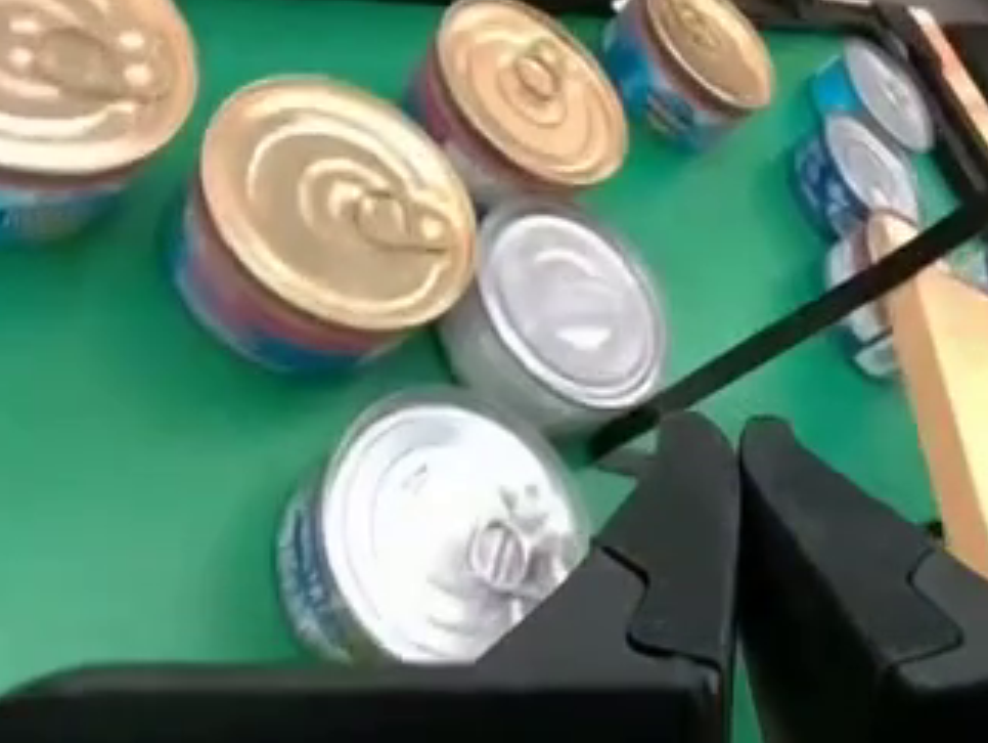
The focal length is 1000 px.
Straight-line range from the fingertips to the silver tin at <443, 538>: 7.2 inches.
